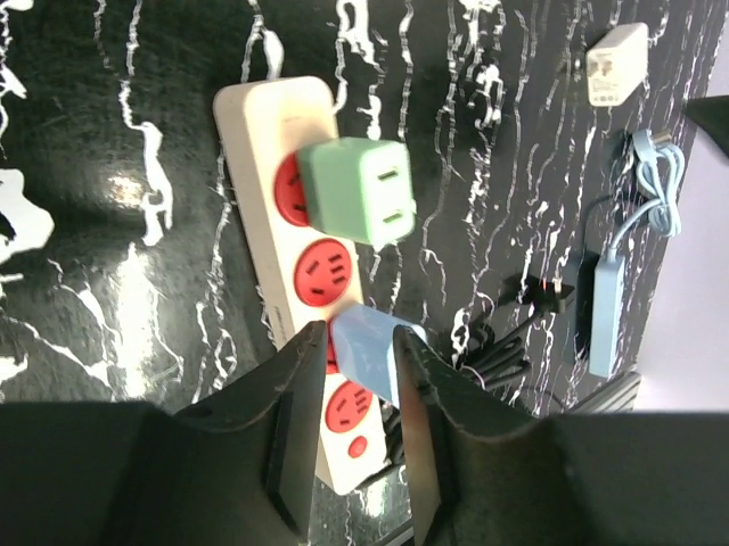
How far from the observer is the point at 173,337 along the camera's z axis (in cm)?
21.5

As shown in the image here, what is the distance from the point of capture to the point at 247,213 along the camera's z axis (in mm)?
214

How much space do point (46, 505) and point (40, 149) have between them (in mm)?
178

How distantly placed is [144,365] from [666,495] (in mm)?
221

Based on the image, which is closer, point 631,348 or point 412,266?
point 412,266

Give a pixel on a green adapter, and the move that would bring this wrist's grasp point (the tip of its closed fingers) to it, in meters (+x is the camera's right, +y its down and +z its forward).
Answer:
[362,205], offset (0.001, -0.048, 0.027)

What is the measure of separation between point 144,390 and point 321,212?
0.122 metres

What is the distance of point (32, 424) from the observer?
3.2 centimetres

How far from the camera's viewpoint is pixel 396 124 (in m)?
0.277

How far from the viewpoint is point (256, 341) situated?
0.248 metres

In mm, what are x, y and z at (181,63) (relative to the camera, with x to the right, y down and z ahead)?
(-78, -91, 187)

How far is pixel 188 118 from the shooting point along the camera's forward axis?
0.195m

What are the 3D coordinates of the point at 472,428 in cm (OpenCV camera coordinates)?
(1.6, 2.3, 6.8)

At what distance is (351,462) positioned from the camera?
0.282 m

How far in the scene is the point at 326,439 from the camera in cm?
26.2

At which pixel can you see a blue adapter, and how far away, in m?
(370, 347), 0.220 m

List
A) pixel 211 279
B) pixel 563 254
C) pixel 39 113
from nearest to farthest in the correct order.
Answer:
1. pixel 39 113
2. pixel 211 279
3. pixel 563 254

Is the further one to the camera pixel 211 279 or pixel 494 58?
pixel 494 58

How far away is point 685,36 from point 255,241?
2.112 feet
